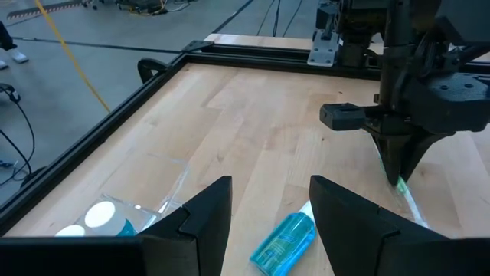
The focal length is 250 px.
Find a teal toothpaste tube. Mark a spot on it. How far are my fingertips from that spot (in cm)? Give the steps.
Where the fingertips would meet: pixel (270, 184), depth ~ 11.0 cm
Teal toothpaste tube: pixel (285, 241), depth ~ 23.7 cm
Forward = object depth - fingertip depth = 23.7 - 11.0 = 12.7 cm
Right of the fingertips ~ 2.6 cm
Down from the fingertips ~ 7.8 cm
Straight-line distance = sqrt(forward**2 + right**2 + down**2) = sqrt(12.7**2 + 2.6**2 + 7.8**2) = 15.1 cm
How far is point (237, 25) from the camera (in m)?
3.073
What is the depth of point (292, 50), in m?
0.540
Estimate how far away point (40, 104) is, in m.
2.078
